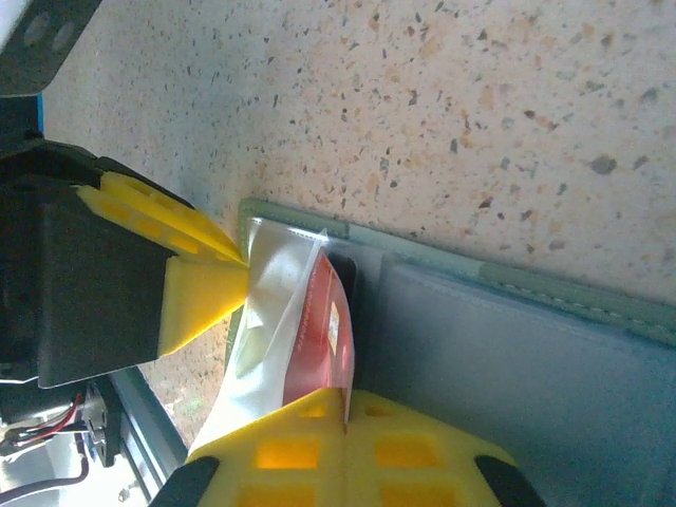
Query: Measure the red credit card at 324,336 to the spot at 157,405, straight line. In centimeters, please. Round it.
Result: 22
Query: distance camera the red credit card at 324,336
In centimeters, please. Round it.
Result: 12
Query: I want to know how far the spot at 157,405 is from the camera. In centimeters, please. Round it.
Result: 29
Query: How far from the camera would you say the spot at 87,228 is? In centimeters, please. Round it.
Result: 11
Query: Give the depth of the spot at 90,45 relative to the camera. In centimeters, please. Round it.
Result: 30
